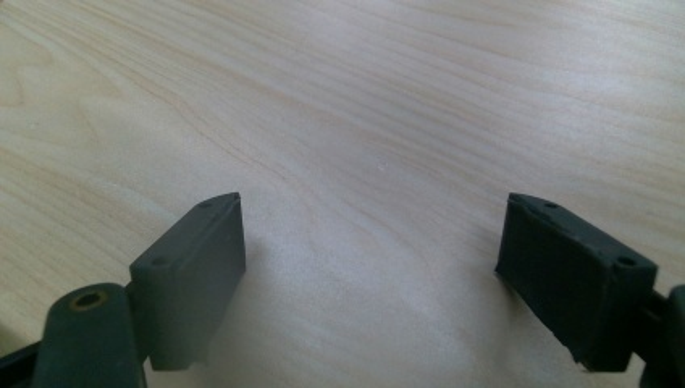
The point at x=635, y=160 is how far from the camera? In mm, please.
Maybe 121 mm.
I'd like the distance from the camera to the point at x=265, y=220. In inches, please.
The depth is 4.3 in.
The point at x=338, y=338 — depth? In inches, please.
Its depth is about 3.7 in.
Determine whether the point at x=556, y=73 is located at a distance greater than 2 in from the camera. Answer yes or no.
yes
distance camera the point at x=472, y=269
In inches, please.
Close to 4.0 in.
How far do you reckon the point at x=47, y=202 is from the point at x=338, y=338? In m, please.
They're about 0.103 m apart.
